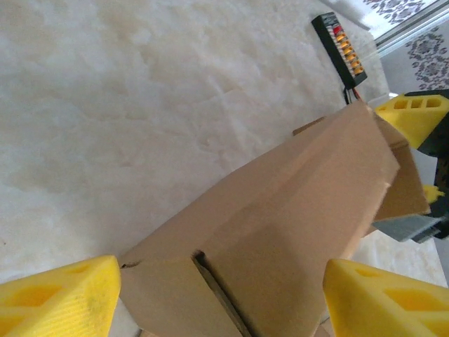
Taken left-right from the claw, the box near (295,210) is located 3.1 centimetres right.
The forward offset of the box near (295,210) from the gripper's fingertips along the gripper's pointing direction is 2.8 centimetres.
